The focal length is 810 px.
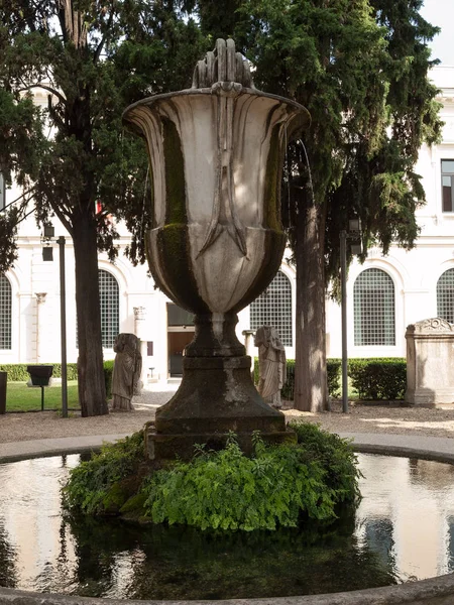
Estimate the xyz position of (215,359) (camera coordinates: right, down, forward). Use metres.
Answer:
(-0.08, 0.40, 5.65)

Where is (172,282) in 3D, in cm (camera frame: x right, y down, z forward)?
(-38, -14, 559)

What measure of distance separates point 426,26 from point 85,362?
905cm

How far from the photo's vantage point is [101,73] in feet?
46.1

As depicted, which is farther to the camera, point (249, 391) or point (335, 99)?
point (335, 99)

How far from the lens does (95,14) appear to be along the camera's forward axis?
14211 millimetres

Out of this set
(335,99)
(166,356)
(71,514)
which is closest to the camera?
(71,514)

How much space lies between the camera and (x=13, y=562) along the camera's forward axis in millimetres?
4156

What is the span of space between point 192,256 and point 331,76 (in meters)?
8.63

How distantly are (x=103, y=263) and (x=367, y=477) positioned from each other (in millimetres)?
26745

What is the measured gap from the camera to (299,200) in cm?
1558

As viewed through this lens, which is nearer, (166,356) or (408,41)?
(408,41)

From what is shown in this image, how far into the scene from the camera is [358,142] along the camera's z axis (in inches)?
618

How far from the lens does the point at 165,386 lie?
87.1 ft

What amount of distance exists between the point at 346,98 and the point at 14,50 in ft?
18.2

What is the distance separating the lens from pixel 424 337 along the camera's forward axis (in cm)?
1697

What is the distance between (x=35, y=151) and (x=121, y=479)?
847 centimetres

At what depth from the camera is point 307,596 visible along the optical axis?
3.30 m

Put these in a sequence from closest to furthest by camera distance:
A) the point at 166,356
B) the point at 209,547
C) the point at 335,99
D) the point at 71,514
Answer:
the point at 209,547
the point at 71,514
the point at 335,99
the point at 166,356

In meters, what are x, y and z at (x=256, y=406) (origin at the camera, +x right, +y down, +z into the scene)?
(0.20, 0.71, 5.54)

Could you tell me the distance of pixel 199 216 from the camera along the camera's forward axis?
554cm

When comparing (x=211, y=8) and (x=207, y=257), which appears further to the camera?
(x=211, y=8)

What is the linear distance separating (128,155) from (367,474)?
8.60 metres
